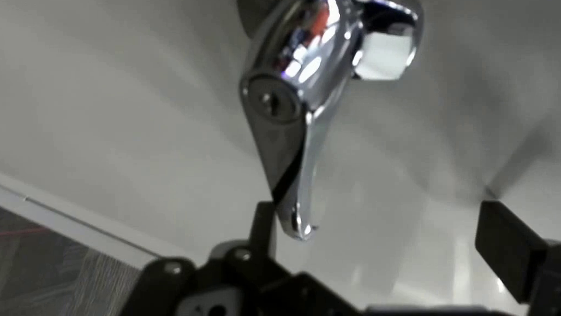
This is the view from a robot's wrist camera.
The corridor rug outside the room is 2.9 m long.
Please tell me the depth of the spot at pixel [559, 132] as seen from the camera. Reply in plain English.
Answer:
Somewhere near 5.2 in.
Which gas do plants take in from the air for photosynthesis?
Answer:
Carbon dioxide
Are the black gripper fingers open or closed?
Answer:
Open
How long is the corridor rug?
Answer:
The corridor rug is 2.9 m long.
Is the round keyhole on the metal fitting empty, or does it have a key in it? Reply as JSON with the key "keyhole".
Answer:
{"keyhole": "empty"}
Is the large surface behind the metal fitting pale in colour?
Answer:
Yes, the large surface behind it is pale.
